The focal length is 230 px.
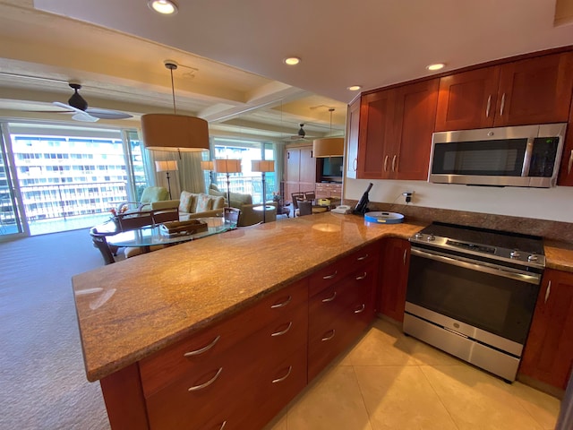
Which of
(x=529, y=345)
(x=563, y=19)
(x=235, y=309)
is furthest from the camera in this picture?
(x=529, y=345)

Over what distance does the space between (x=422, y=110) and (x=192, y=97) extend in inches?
125

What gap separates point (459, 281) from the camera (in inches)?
65.4

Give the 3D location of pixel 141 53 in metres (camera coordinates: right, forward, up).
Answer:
(-1.59, 2.56, 1.77)

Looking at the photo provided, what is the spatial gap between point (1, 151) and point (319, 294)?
6790 millimetres

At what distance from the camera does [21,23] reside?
199cm

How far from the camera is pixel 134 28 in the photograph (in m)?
1.26

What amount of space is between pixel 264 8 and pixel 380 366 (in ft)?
7.71

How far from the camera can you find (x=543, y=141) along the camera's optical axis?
4.87 feet

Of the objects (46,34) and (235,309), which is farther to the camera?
(46,34)

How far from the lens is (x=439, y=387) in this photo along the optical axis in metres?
1.59

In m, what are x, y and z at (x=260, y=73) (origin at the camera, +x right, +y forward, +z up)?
(-0.20, 1.87, 1.13)

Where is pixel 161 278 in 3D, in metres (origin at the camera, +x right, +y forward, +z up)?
(-0.64, 1.20, -0.32)

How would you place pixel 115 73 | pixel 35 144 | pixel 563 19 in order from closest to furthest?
1. pixel 563 19
2. pixel 115 73
3. pixel 35 144

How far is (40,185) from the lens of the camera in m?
5.41

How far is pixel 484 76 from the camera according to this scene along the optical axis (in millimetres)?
1669

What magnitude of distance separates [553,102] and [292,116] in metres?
4.04

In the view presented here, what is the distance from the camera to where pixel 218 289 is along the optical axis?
1062 mm

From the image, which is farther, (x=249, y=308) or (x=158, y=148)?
(x=158, y=148)

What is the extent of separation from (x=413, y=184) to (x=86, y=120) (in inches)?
185

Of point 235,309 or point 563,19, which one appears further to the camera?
point 563,19

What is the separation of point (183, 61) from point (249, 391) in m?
3.24

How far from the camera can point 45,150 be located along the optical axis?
5246 millimetres
